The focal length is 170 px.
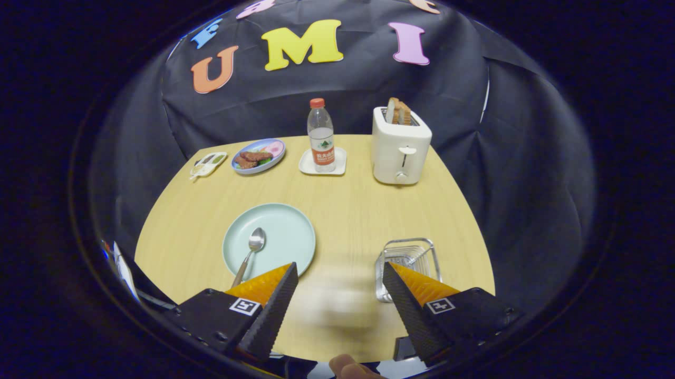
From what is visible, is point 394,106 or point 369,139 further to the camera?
point 369,139

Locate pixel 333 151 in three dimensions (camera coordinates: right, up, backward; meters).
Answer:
(-0.025, 0.125, -0.436)

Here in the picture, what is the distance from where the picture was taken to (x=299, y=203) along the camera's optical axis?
0.40m

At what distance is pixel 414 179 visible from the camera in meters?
0.41

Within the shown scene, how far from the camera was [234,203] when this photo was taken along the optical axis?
1.328ft

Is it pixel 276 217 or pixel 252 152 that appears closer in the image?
pixel 276 217

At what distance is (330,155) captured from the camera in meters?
0.43

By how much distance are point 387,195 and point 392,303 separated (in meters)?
0.29

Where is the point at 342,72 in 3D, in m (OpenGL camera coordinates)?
(0.000, 0.579, -0.529)

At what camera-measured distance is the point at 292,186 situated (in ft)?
1.47

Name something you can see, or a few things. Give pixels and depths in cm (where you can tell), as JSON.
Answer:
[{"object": "white toaster", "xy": [399, 150], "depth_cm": 33.2}, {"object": "small sauce tray", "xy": [208, 163], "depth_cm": 53.2}, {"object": "pale green plate", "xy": [285, 231], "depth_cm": 33.6}, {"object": "wire cutlery holder", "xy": [409, 258]}, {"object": "metal spoon", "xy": [253, 247], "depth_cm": 29.7}, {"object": "water bottle", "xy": [321, 137]}]

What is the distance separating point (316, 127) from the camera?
14.28 inches

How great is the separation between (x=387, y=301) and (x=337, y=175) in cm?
37.6

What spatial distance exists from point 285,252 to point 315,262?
65 mm

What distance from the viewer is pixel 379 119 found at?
36.9 centimetres

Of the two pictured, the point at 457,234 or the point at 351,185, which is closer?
the point at 457,234

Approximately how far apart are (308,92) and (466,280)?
88.8 cm

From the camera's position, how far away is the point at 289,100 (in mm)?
628
